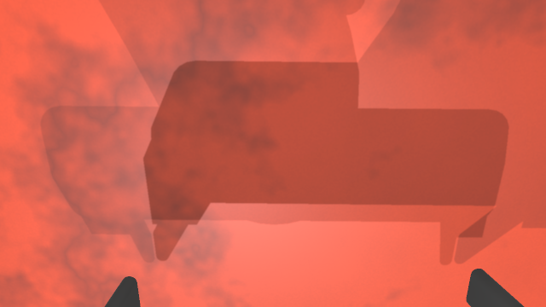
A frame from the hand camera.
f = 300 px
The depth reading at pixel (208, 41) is nine centimetres.
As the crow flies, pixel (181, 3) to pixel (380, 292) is twelve centimetres.
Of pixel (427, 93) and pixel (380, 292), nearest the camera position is pixel (427, 93).
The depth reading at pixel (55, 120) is nine centimetres.
